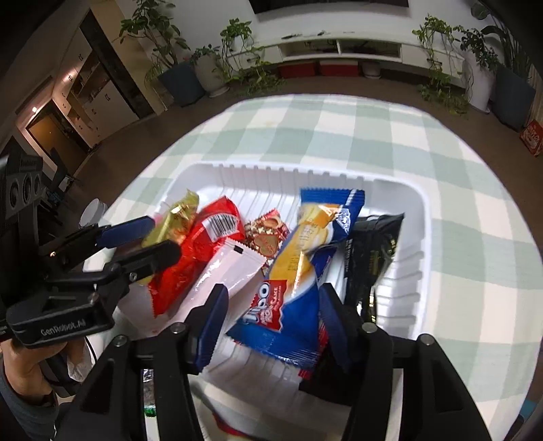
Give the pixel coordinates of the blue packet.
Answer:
[298,271]

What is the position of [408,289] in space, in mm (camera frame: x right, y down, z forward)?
(95, 38, 120)

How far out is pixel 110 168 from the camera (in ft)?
6.17

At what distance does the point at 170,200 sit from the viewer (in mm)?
234

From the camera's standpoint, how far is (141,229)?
0.18 meters

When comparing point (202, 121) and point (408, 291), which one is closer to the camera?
point (408, 291)

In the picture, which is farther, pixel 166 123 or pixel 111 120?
pixel 111 120

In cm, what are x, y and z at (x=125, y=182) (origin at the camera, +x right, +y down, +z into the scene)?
(-131.4, -46.9, 147.8)

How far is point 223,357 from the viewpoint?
0.487 ft

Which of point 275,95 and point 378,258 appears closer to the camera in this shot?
point 378,258

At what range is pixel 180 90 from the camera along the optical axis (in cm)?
171.2

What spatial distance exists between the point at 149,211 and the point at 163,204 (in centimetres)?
7.7

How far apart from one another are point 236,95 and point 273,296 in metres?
2.05

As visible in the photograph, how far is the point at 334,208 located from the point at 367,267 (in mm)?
47

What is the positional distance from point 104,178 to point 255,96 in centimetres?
193.5

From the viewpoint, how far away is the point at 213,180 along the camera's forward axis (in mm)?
247

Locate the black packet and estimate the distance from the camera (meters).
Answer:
(373,251), 0.126 meters

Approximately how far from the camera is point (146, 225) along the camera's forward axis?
0.602 ft

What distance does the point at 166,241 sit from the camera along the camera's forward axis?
0.14 m
